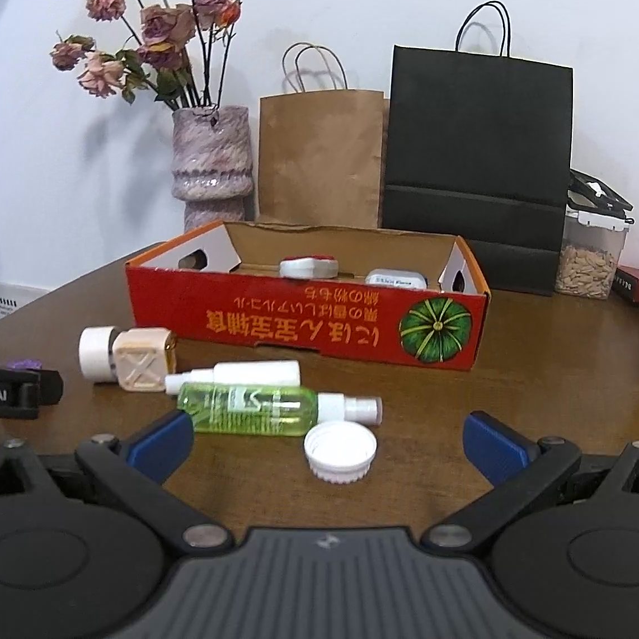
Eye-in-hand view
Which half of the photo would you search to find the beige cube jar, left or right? left
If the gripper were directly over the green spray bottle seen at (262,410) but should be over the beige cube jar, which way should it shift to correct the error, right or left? left
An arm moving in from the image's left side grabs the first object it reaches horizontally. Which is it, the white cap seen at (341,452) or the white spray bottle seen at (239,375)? the white spray bottle
